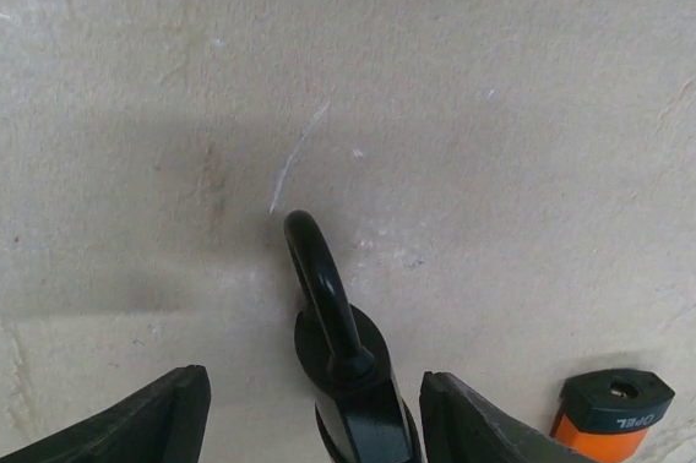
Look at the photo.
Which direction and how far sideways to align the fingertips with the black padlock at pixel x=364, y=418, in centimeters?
right: 1.4 centimeters
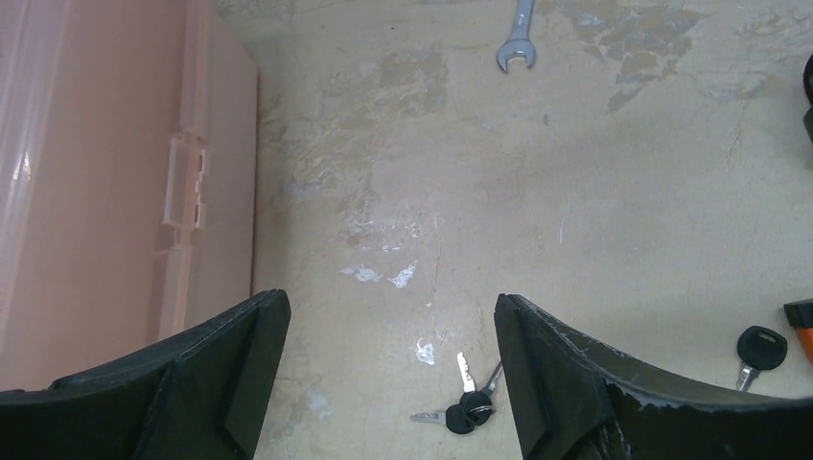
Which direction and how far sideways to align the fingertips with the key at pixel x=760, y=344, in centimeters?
right: 25.2 centimeters
